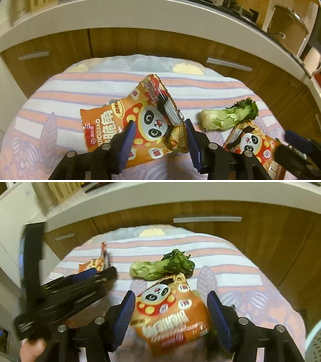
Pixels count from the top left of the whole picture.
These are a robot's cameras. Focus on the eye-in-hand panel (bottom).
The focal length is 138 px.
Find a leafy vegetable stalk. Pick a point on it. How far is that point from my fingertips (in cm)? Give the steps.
Where the fingertips would meet: at (173, 298), depth ≈ 12.9 cm
Leafy vegetable stalk: at (161, 267), depth ≈ 18.7 cm
Forward = object depth − fingertip depth = 18.7 − 12.9 = 5.8 cm
Right of the fingertips ≈ -1.5 cm
Down from the fingertips ≈ -2.7 cm
Distance = √(forward² + right² + down²) = √(5.8² + (-1.5)² + (-2.7)²) = 6.6 cm
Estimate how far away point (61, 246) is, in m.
0.438
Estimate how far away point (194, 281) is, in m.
0.188
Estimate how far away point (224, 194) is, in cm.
21.4
